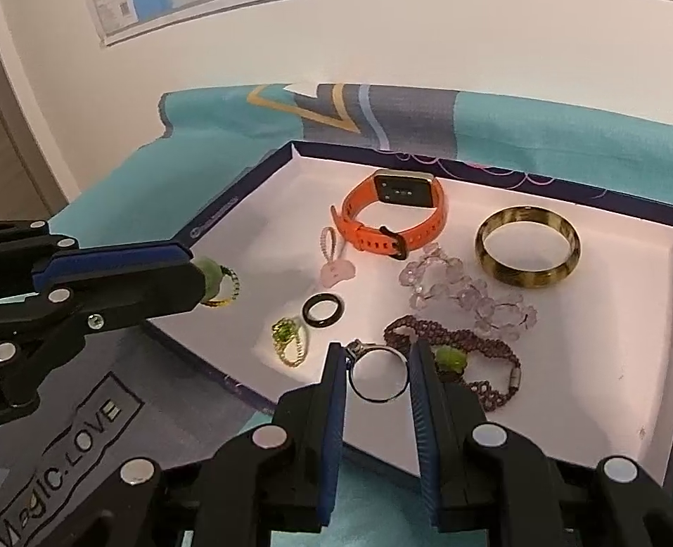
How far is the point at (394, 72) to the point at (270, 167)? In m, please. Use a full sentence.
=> As the crow flies, the point at (394, 72) to the point at (270, 167) is 0.136 m.
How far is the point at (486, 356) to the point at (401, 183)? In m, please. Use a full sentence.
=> As the crow flies, the point at (486, 356) to the point at (401, 183) is 0.131 m.
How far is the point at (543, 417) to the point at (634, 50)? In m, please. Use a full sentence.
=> As the crow flies, the point at (543, 417) to the point at (634, 50) is 0.241 m.
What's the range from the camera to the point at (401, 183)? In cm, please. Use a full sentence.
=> In camera coordinates, the point at (401, 183) has a depth of 27.3 cm.
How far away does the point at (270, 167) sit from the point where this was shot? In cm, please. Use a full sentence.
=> The camera is separated from the point at (270, 167) by 32.7 cm.
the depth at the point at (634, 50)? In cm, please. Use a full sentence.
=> The point at (634, 50) sits 20.7 cm from the camera.
